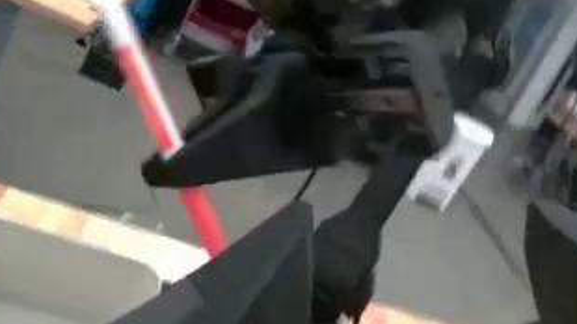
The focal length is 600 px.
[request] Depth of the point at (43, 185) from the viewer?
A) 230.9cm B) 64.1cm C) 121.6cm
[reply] A
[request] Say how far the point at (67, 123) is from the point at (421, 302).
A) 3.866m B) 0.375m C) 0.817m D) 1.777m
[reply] D
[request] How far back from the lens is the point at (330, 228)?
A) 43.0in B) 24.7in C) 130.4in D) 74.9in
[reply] B
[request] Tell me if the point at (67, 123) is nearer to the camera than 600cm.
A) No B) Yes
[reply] B
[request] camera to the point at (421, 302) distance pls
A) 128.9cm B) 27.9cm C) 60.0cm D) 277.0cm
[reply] D
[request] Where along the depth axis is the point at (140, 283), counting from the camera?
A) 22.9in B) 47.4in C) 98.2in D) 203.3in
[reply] A
